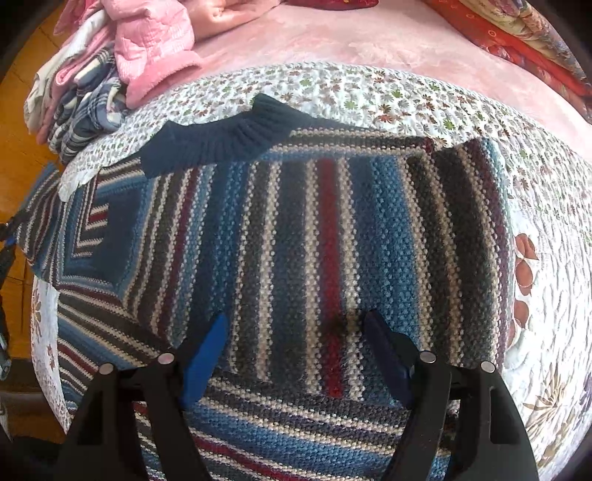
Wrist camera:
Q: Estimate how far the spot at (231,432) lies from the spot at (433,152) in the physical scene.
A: 24.2cm
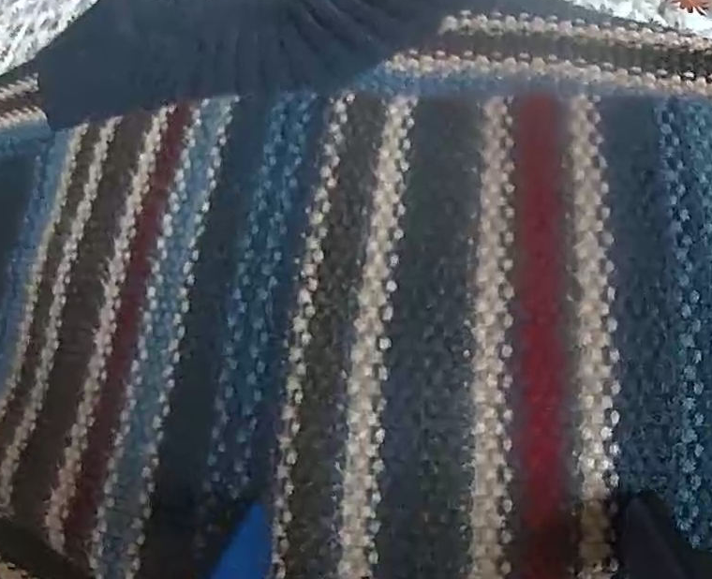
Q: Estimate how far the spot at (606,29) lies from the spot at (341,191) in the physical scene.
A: 9.3cm
